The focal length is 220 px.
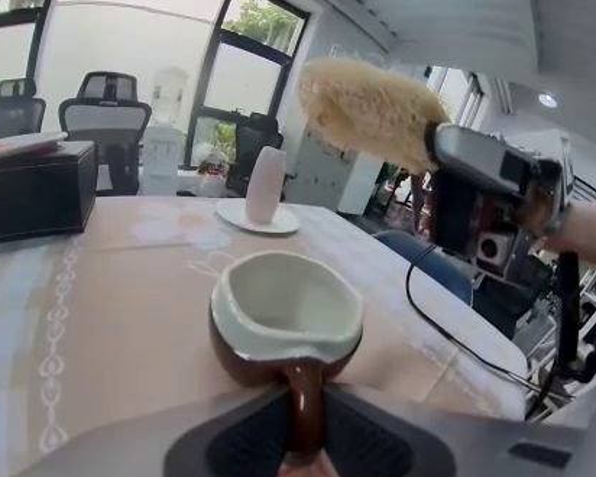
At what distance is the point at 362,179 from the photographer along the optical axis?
284.0 centimetres

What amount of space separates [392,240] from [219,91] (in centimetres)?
249.5

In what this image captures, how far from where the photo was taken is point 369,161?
9.041 feet

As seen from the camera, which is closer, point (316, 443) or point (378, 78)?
point (316, 443)

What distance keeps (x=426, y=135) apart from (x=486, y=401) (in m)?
0.267

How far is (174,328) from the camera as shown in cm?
14.9

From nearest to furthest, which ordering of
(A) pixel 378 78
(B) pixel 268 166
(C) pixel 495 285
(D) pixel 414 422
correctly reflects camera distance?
1. (D) pixel 414 422
2. (A) pixel 378 78
3. (B) pixel 268 166
4. (C) pixel 495 285

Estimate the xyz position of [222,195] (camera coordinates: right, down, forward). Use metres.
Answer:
(-0.745, -0.432, 2.118)

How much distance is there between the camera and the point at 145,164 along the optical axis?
5.218 feet

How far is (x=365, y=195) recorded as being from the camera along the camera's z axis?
9.902ft

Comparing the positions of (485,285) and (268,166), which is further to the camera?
(485,285)

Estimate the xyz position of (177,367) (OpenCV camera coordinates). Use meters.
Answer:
(-0.084, 0.085, 0.121)

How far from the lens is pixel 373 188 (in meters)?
3.068

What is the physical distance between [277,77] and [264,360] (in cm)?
301.8

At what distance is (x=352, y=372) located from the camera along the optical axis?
157 millimetres

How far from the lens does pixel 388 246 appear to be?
530 mm

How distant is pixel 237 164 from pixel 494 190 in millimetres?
2283

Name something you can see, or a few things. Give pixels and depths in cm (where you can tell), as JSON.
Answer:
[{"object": "counter", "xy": [109, 312], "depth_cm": 13.9}, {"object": "cup", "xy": [284, 318]}]
